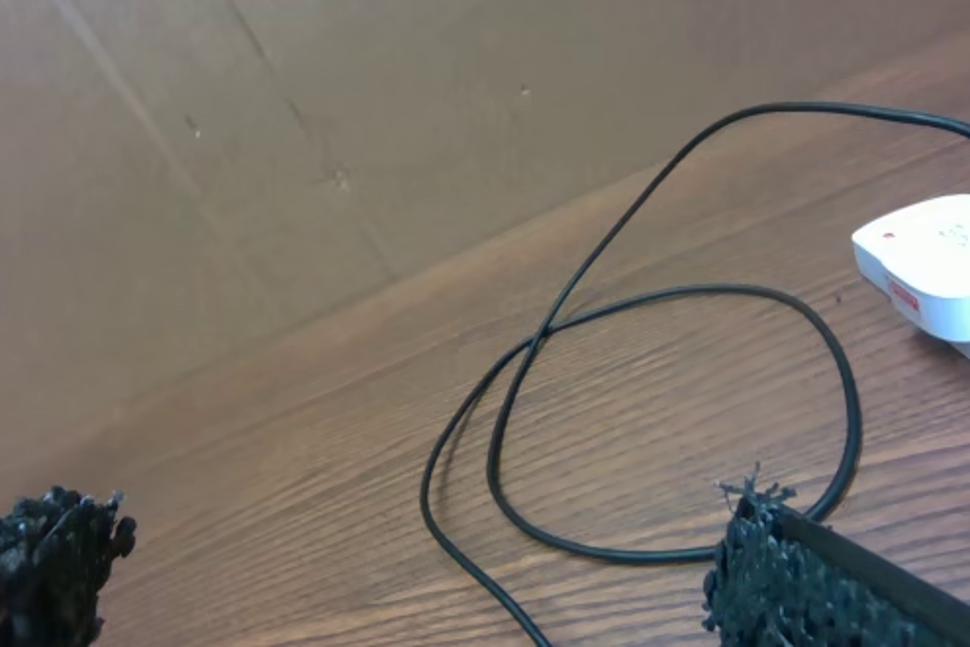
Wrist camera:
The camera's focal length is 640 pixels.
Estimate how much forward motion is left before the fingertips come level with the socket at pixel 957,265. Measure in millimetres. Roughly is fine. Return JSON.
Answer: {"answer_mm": 162}
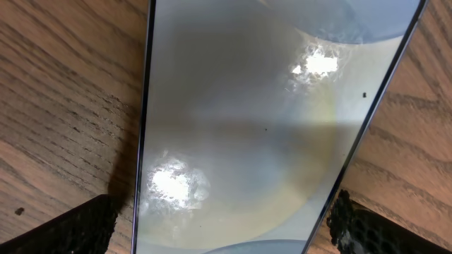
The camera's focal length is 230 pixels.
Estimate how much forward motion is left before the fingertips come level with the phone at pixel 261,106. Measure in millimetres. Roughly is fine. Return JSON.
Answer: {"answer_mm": 7}
